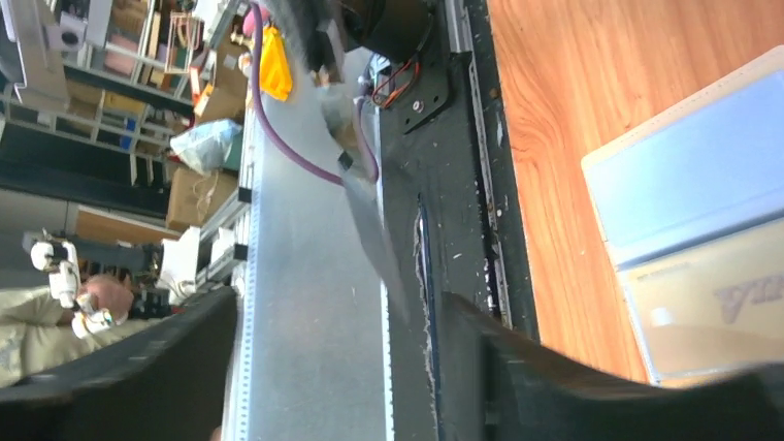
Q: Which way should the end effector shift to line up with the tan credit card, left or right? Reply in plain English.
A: In the photo, the tan credit card is found to the right of the gripper.
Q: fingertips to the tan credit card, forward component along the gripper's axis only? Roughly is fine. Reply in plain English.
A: Counting only the direction the gripper points, the tan credit card is ahead of the jaw tips by 32 mm.
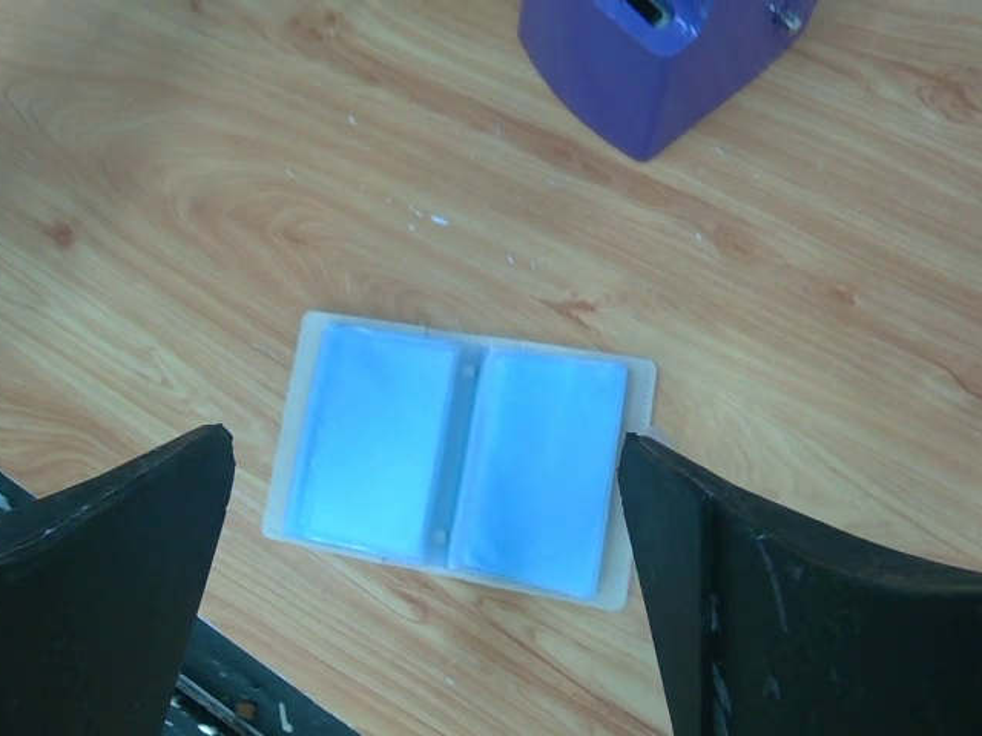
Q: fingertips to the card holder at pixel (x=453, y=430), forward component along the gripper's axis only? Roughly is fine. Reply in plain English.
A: Counting only the direction the gripper points, the card holder at pixel (x=453, y=430) is ahead of the jaw tips by 76 mm.
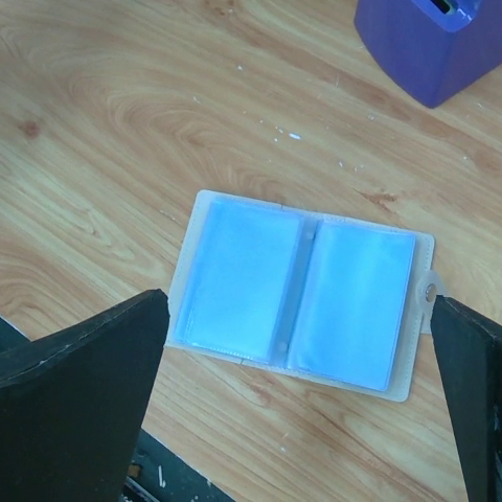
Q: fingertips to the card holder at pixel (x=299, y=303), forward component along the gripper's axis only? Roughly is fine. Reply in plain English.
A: Counting only the direction the gripper points, the card holder at pixel (x=299, y=303) is ahead of the jaw tips by 68 mm.
